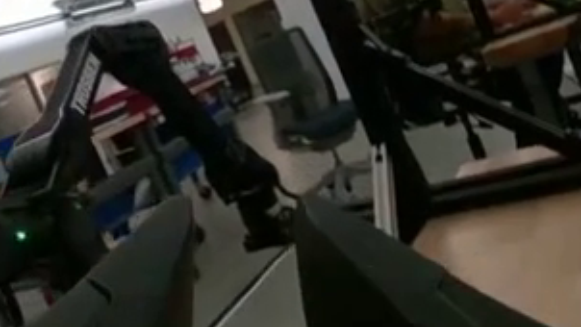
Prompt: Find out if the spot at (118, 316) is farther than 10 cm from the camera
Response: no

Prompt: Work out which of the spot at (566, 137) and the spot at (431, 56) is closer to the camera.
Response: spot at (566, 137)

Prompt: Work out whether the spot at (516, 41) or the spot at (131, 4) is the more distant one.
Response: spot at (131, 4)

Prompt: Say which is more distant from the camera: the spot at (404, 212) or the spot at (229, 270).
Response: spot at (229, 270)

